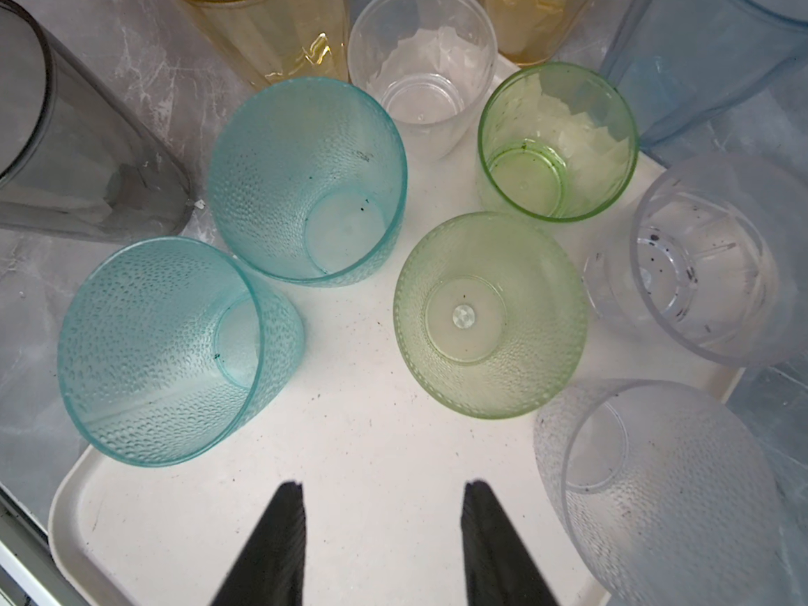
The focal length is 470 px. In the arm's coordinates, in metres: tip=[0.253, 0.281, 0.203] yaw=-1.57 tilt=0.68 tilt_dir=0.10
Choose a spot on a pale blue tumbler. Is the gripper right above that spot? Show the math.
Pale blue tumbler: at (223, 354)
Going straight down, the gripper lands at: (410, 399)
Offset right in the image ≈ -0.114 m
Offset up in the image ≈ 0.024 m
Image right, in the arm's axes = (cos(yaw), sin(yaw)) = (cos(-1.57), sin(-1.57)) = (0.001, -1.000)
Image up, in the arm's axes = (-sin(yaw), cos(yaw)) = (1.000, 0.001)
Move = offset right × image right + offset up × image up = -0.114 × (0.001, -1.000) + 0.024 × (1.000, 0.001) = (0.024, 0.114) m
Goal = tip + move = (0.253, 0.281) + (0.024, 0.114) = (0.277, 0.395) m
Length of the move = √(0.024² + 0.114²) = 0.116 m
Lined up (within 0.02 m)? 0.116 ≥ 0.02, so no
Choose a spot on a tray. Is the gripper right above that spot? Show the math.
Tray: at (149, 532)
Going straight down, the gripper lands at: (410, 399)
Offset right in the image ≈ -0.151 m
Offset up in the image ≈ -0.070 m
Image right, in the arm's axes = (cos(yaw), sin(yaw)) = (cos(-1.57), sin(-1.57)) = (0.001, -1.000)
Image up, in the arm's axes = (-sin(yaw), cos(yaw)) = (1.000, 0.001)
Move = offset right × image right + offset up × image up = -0.151 × (0.001, -1.000) + (-0.070) × (1.000, 0.001) = (-0.070, 0.151) m
Goal = tip + move = (0.253, 0.281) + (-0.070, 0.151) = (0.183, 0.432) m
Length of the move = √((-0.070)² + 0.151²) = 0.166 m
Lined up (within 0.02 m)? 0.166 ≥ 0.02, so no
